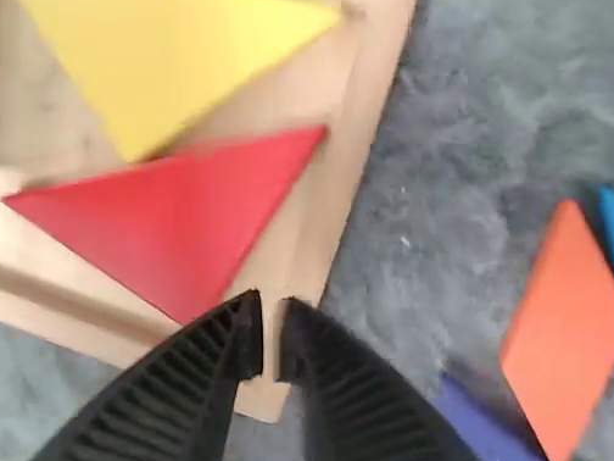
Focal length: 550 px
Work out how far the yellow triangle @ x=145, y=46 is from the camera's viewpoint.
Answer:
about 0.140 metres
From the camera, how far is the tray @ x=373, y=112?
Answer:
about 0.138 metres
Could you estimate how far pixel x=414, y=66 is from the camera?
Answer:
about 0.139 metres
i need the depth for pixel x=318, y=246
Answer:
about 0.149 metres
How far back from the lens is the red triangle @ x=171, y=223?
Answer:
about 0.150 metres
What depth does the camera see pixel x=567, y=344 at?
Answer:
about 0.142 metres
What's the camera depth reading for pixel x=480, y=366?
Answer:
about 0.156 metres
